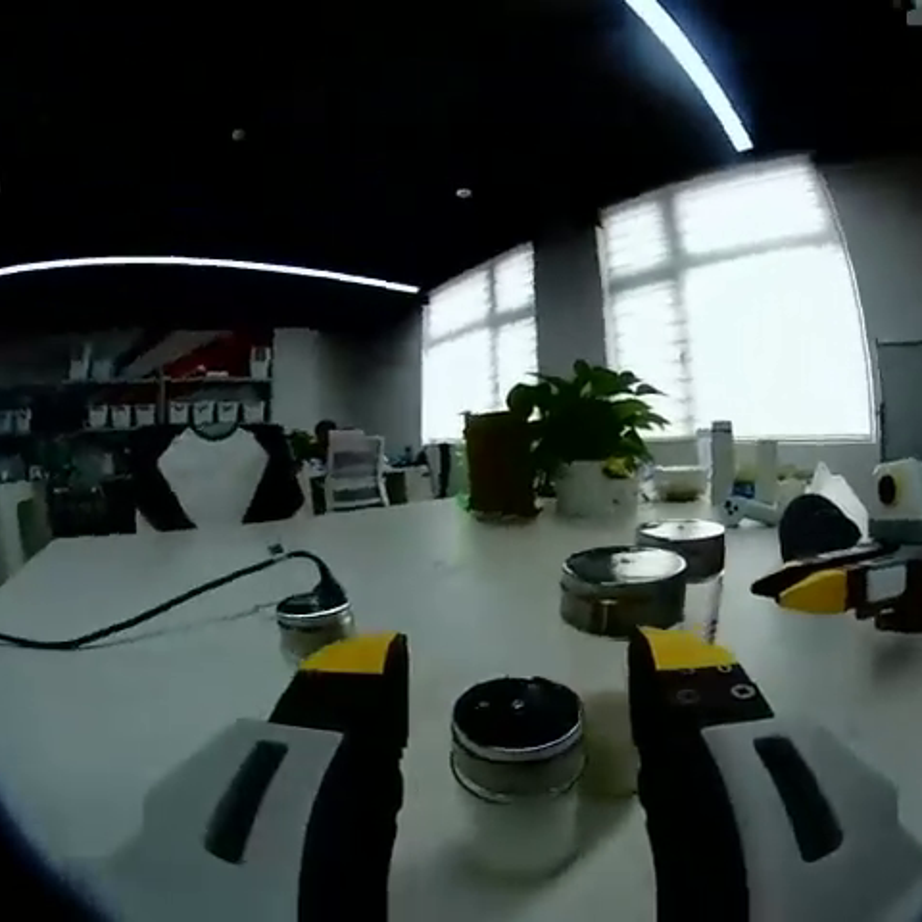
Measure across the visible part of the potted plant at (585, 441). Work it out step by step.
Real size ≈ 31.4 cm
Endpoints: (533, 459), (659, 417)
Size in pixels = sqrt((659 - 533)^2 + (459 - 417)^2) = 133 px
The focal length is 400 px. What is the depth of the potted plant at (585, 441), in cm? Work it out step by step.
Distance from the camera = focal length * real size / size in pixels = 400 * 31.4 / 133 = 94.4 cm
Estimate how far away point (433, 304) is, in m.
4.329
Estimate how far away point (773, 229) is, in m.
1.842
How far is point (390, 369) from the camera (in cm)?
478.9
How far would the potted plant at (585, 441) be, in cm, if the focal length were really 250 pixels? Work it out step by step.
Distance from the camera = focal length * real size / size in pixels = 250 * 31.4 / 133 = 59.0 cm
